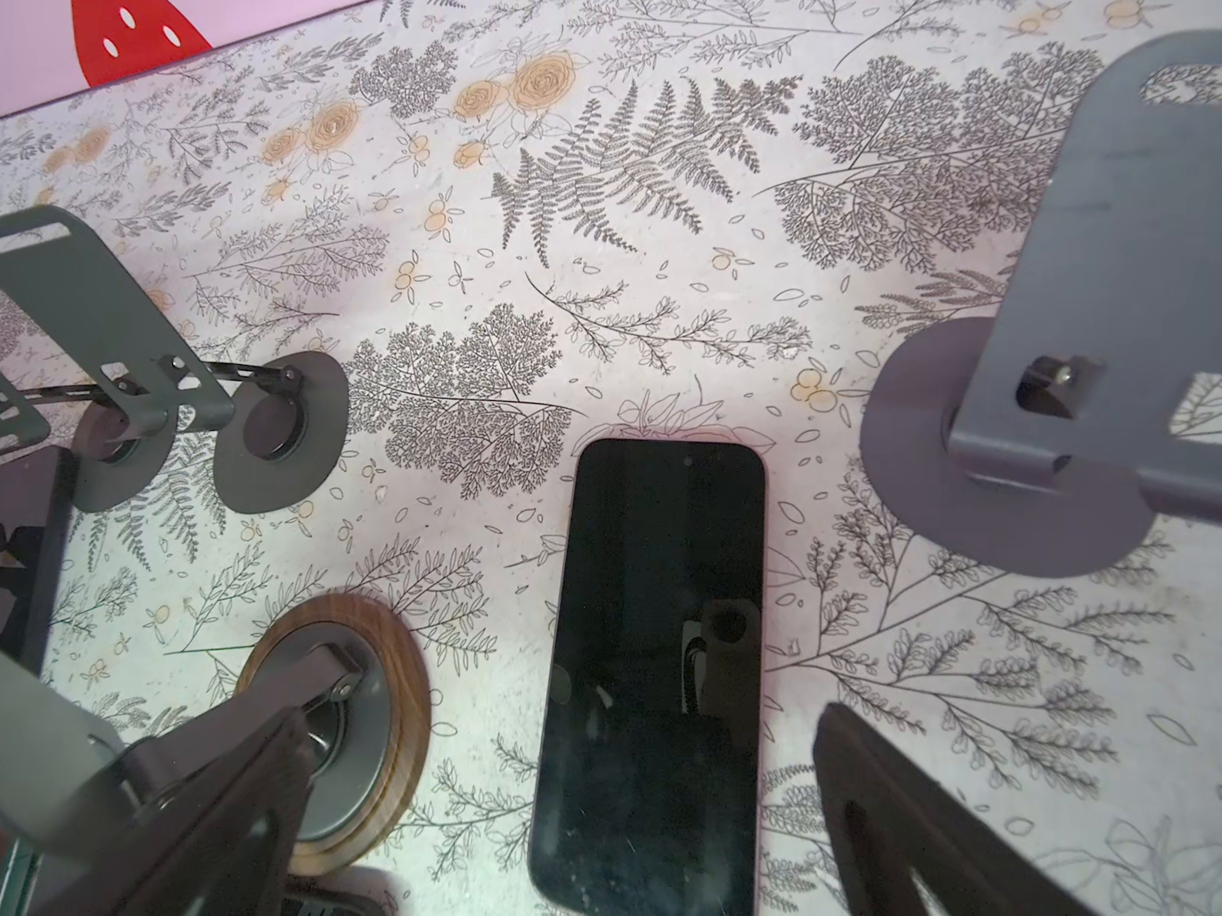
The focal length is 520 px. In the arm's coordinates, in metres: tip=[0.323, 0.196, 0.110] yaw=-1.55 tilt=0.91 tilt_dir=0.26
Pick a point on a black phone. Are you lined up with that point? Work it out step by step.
Black phone: at (650, 747)
Going straight down, the gripper lands at: (636, 709)
Offset right in the picture ≈ 0.004 m
Offset up in the picture ≈ -0.011 m
Picture right, in the arm's axes = (cos(yaw), sin(yaw)) = (cos(-1.55), sin(-1.55)) = (0.021, -1.000)
Picture up, in the arm's axes = (-sin(yaw), cos(yaw)) = (1.000, 0.021)
Move = offset right × picture right + offset up × picture up = 0.004 × (0.021, -1.000) + (-0.011) × (1.000, 0.021) = (-0.011, -0.004) m
Goal = tip + move = (0.323, 0.196) + (-0.011, -0.004) = (0.312, 0.192) m
Length of the move = √((-0.011)² + (-0.004)²) = 0.012 m
Lined up (within 0.02 m)? 0.012 < 0.02, so yes
